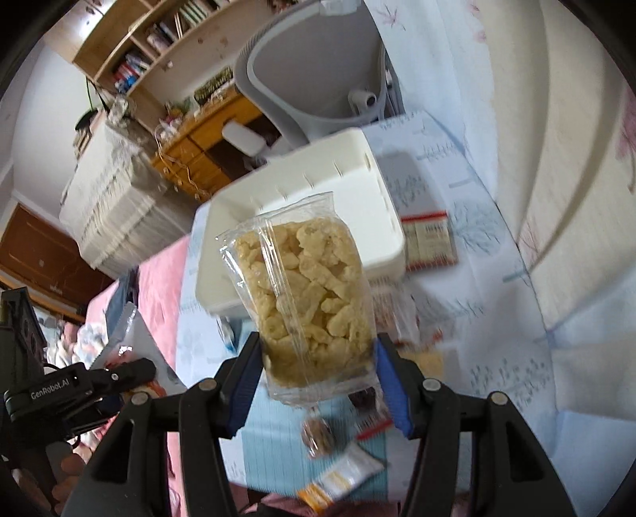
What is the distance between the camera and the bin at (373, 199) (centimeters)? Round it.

38

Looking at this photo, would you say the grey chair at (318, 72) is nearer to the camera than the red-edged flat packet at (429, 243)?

no

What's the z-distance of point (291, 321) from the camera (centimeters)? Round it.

11

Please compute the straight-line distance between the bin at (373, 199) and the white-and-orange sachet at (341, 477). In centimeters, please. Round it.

41

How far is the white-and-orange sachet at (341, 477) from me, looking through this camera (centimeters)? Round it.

22

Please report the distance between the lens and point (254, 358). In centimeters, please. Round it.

10

